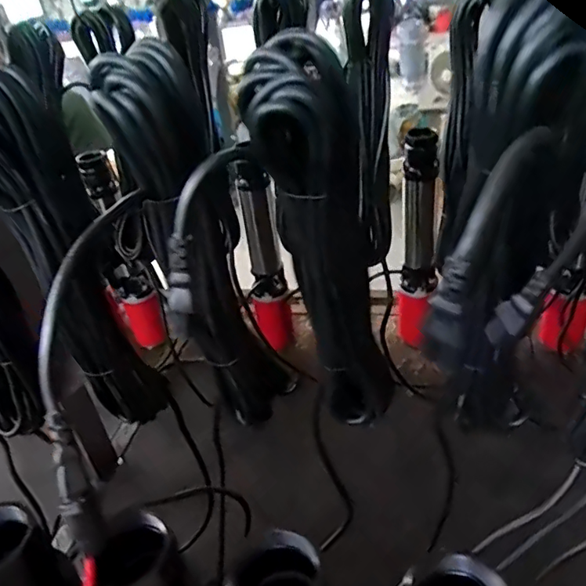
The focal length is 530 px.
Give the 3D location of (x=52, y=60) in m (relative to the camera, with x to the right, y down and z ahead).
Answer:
(-0.320, -0.309, 0.702)

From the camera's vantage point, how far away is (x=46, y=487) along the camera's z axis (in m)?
0.805

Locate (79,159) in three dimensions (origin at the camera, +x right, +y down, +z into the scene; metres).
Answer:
(-0.382, -0.239, 0.944)

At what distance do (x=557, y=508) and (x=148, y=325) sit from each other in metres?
1.036

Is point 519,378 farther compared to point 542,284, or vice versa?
point 519,378

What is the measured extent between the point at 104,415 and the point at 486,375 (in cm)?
78.5

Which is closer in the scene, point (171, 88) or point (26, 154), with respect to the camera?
point (171, 88)

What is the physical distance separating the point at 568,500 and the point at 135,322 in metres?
1.050

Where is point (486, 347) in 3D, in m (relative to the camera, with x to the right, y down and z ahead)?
(0.150, 0.042, 0.407)

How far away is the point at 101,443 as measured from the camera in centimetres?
89.1

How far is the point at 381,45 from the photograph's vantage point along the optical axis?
2.054 ft

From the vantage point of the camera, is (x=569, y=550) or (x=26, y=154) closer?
(x=26, y=154)

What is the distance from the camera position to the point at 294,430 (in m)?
0.976

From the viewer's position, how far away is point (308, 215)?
0.366m

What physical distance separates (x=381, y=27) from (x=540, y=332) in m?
0.418

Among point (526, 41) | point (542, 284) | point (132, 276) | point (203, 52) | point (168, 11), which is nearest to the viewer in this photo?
point (526, 41)

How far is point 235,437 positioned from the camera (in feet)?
3.168

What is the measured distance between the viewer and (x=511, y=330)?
0.347 meters

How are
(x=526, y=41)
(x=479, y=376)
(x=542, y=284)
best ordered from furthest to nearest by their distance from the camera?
(x=479, y=376)
(x=542, y=284)
(x=526, y=41)

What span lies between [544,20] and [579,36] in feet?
0.065

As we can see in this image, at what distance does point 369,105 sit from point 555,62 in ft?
1.322

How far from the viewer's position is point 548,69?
0.262 meters

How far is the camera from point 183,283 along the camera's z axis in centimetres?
31.3
